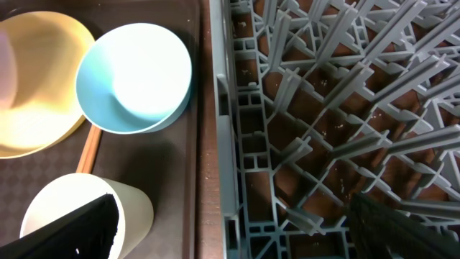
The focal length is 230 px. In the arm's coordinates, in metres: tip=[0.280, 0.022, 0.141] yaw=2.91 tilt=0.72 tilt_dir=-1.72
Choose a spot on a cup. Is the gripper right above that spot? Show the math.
Cup: at (63, 195)
Going straight down, the gripper lands at: (233, 209)
Error right in the picture ≈ -0.129 m
Error up in the picture ≈ 0.007 m
Picture right, in the arm's axes = (cos(yaw), sin(yaw)) = (cos(2.91), sin(2.91)) = (-0.973, 0.230)
Picture up, in the arm's axes = (-sin(yaw), cos(yaw)) = (-0.230, -0.973)
Move = error right · picture right + error up · picture up = -0.129 · (-0.973, 0.230) + 0.007 · (-0.230, -0.973) = (0.124, -0.036) m
Goal = tip + move = (0.280, 0.022) + (0.124, -0.036) = (0.404, -0.014) m
Distance to move = √(0.124² + (-0.036)²) = 0.129 m
Lined up (within 0.02 m)? 0.129 ≥ 0.02, so no
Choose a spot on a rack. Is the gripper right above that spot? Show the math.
Rack: at (324, 108)
Going straight down, the gripper lands at: (233, 209)
Error right in the picture ≈ 0.092 m
Error up in the picture ≈ 0.099 m
Picture right, in the arm's axes = (cos(yaw), sin(yaw)) = (cos(2.91), sin(2.91)) = (-0.973, 0.230)
Picture up, in the arm's axes = (-sin(yaw), cos(yaw)) = (-0.230, -0.973)
Move = error right · picture right + error up · picture up = 0.092 · (-0.973, 0.230) + 0.099 · (-0.230, -0.973) = (-0.112, -0.075) m
Goal = tip + move = (0.280, 0.022) + (-0.112, -0.075) = (0.168, -0.053) m
Distance to move = √((-0.112)² + (-0.075)²) = 0.135 m
Lined up (within 0.02 m)? 0.135 ≥ 0.02, so no
